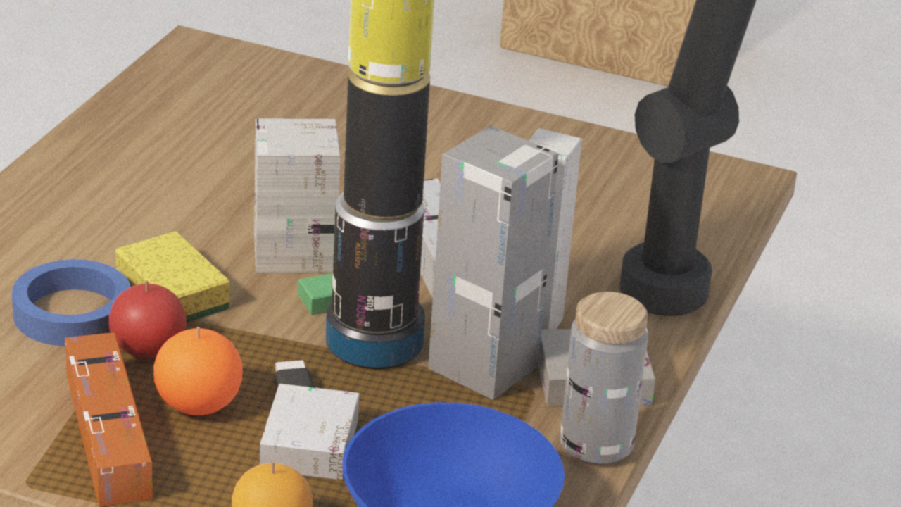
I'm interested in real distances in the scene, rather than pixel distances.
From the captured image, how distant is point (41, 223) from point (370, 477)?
1.653 ft

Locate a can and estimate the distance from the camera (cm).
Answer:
(376,270), 178.6 cm

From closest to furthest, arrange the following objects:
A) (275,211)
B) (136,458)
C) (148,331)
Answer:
(136,458)
(148,331)
(275,211)

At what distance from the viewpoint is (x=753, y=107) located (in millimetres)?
3617

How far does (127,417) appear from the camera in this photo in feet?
5.574

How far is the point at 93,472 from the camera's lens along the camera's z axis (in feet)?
5.508

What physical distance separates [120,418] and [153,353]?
126mm

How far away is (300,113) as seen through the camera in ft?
7.297

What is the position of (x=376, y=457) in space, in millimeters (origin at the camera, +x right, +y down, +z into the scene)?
(-58, 159, 1690)

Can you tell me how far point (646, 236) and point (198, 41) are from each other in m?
0.648

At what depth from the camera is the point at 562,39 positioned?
3691 millimetres

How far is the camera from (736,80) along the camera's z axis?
3.698m

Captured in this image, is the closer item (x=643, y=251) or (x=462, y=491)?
(x=462, y=491)

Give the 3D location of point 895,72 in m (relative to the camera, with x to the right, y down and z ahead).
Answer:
(0.774, -0.314, 3.760)

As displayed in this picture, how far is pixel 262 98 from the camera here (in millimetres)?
2247

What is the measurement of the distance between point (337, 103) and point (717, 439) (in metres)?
0.836

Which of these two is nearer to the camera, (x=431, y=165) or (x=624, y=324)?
(x=624, y=324)

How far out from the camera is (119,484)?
1657 millimetres
